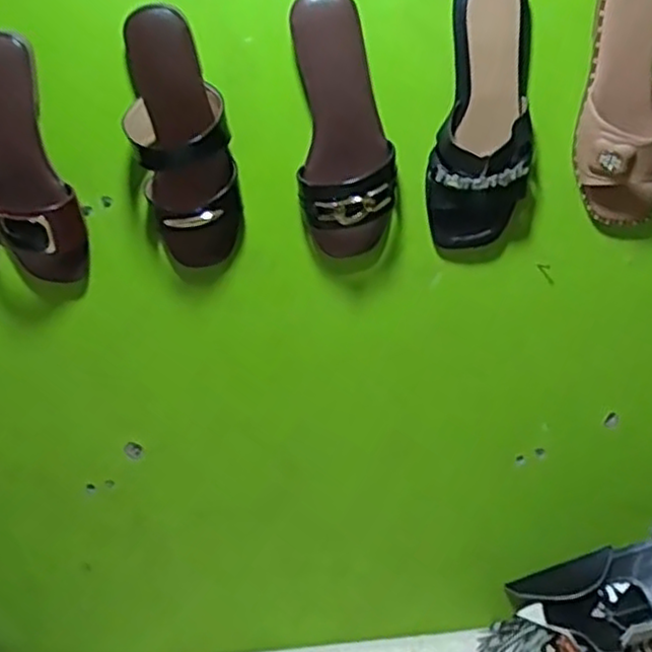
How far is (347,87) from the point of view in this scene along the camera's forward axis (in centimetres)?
64.7

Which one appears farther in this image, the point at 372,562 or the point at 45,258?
the point at 372,562

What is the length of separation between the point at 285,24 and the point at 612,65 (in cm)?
29.3

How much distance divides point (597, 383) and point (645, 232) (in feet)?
0.609

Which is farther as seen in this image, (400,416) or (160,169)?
(400,416)

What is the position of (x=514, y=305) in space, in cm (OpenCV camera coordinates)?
(20.4, -2.2, 79.7)

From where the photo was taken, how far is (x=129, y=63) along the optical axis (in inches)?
24.60

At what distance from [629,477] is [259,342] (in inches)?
18.80

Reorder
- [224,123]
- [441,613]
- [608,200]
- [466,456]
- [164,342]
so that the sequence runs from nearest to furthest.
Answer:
[224,123] → [608,200] → [164,342] → [466,456] → [441,613]

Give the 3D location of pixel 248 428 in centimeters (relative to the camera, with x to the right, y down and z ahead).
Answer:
(-9.3, 12.3, 88.1)

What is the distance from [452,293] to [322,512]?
13.46 inches

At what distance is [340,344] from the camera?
2.740 feet

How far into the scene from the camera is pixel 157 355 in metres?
0.808

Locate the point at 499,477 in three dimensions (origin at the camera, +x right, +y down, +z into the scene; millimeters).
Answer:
(211, 184, 896)

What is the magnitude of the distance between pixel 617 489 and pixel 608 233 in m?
0.333

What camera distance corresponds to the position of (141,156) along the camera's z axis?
2.107 feet

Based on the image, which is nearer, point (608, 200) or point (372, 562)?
point (608, 200)

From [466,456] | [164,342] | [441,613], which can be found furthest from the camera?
[441,613]

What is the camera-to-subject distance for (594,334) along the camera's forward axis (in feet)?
2.688

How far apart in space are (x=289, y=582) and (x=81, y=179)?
0.593m

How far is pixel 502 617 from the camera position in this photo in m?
0.967

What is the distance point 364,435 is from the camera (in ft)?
2.938

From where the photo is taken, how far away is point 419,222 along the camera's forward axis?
0.726 metres
